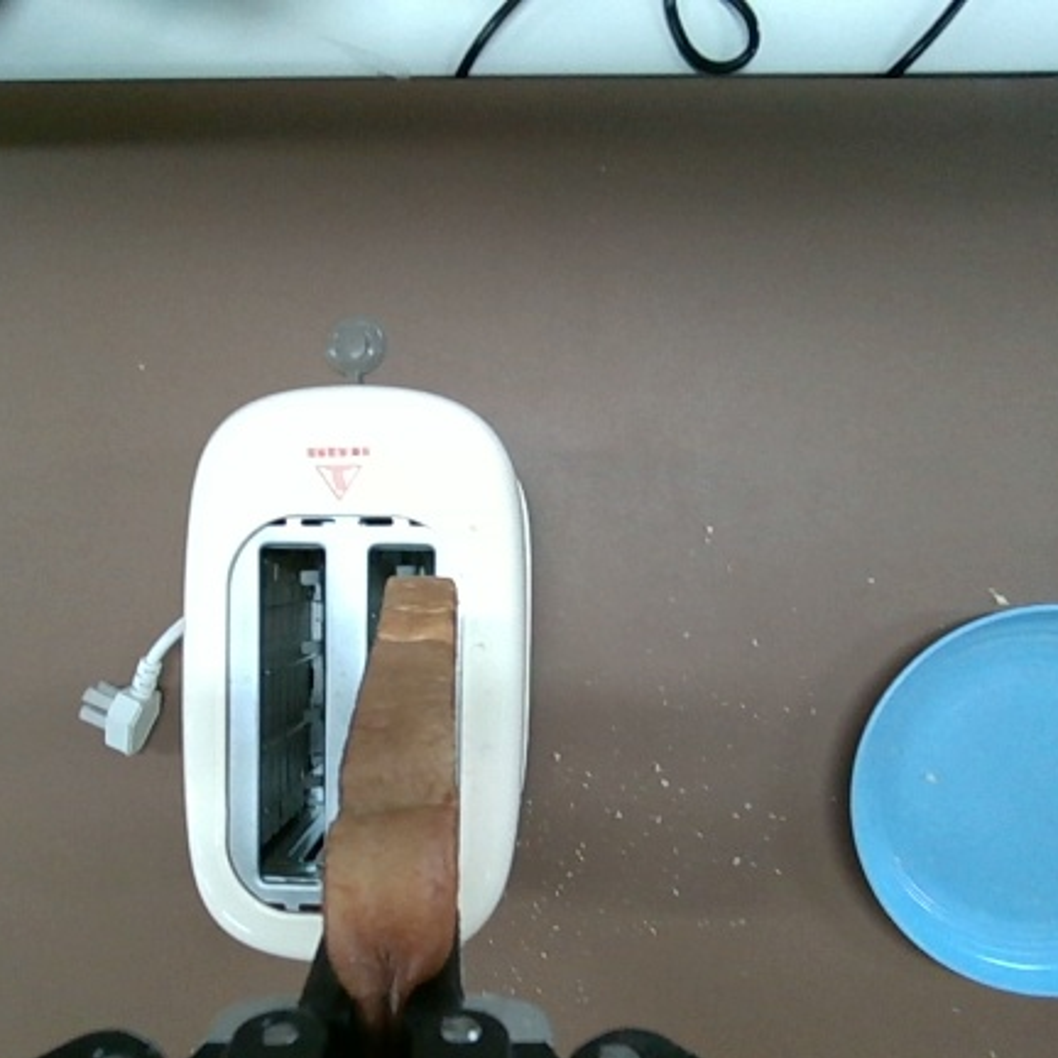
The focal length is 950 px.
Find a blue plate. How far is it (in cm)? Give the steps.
Location: (1039, 782)
Edges: (1039, 606), (1039, 993)
Apparent size = 993 − 606 = 387 px
Physical size ≈ 19.8 cm
Depth = focal length × physical size ÷ apparent size = 950 × 19.8 ÷ 387 = 48.6 cm
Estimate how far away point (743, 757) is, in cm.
50.6
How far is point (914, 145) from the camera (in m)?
0.490
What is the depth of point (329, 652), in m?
0.358
